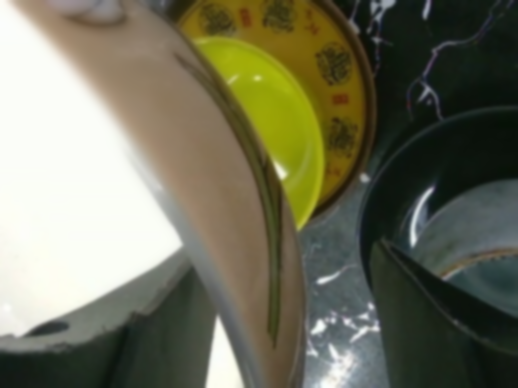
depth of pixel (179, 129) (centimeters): 6.9
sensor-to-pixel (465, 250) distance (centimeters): 16.0
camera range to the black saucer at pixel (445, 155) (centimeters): 22.2
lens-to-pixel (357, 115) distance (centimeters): 24.2
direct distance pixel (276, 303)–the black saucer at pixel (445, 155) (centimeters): 17.3
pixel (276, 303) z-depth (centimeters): 7.9
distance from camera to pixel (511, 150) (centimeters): 20.6
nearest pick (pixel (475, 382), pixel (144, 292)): pixel (475, 382)
